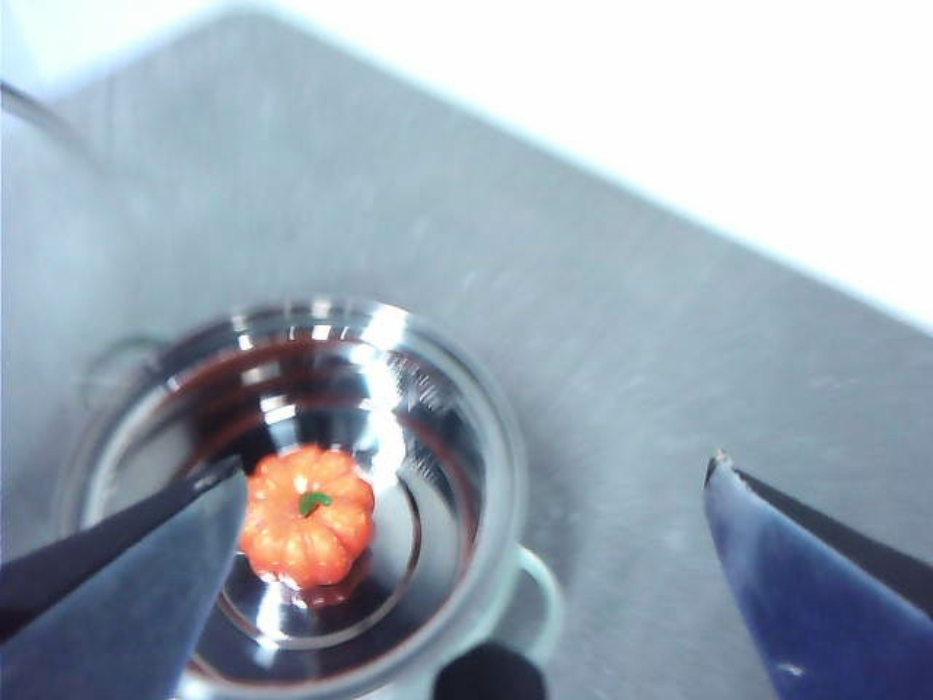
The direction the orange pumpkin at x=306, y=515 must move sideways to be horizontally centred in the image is right.
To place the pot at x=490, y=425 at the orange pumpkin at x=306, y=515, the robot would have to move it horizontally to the left in the image.
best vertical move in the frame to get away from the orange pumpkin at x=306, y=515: up
